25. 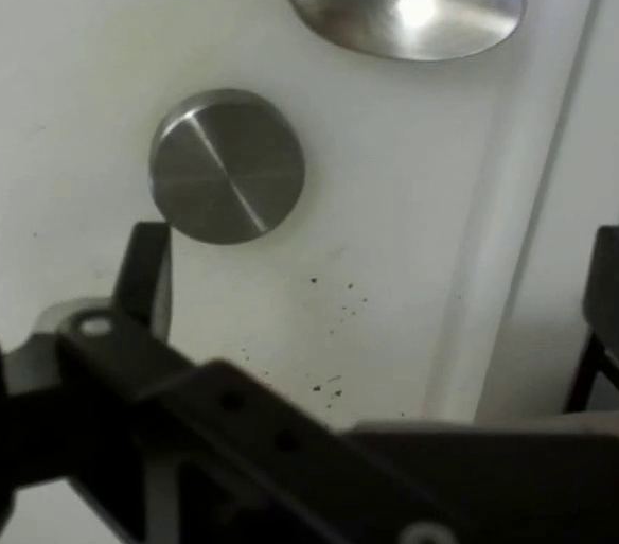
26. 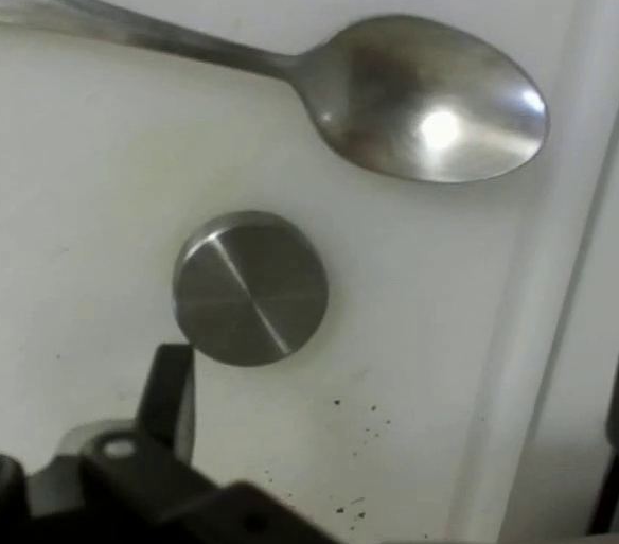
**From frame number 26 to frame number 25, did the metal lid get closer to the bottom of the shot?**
no

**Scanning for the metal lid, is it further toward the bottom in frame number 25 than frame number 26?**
no

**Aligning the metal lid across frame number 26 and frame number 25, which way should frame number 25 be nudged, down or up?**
down

